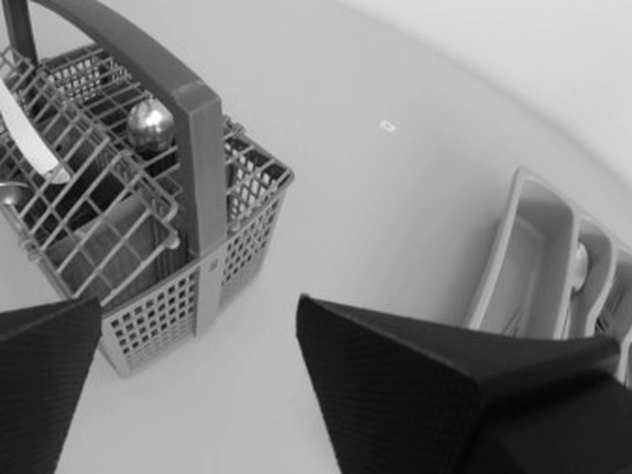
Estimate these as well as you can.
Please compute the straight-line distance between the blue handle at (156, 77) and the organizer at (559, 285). They're about 382 millimeters apart.
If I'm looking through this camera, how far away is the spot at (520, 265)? Approximately 423 millimeters.
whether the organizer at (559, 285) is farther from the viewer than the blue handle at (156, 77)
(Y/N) Y.
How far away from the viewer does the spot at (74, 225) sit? Close to 198 millimeters.
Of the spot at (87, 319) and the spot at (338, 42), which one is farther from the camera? The farther one is the spot at (338, 42).
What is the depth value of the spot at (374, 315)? The camera is 90 millimeters from the spot at (374, 315).
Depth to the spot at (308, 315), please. Roughly 109 millimeters.
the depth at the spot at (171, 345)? It's 284 millimeters away.
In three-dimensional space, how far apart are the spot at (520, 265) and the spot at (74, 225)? I'd say 417 millimeters.
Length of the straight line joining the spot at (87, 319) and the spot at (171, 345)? 205 millimeters
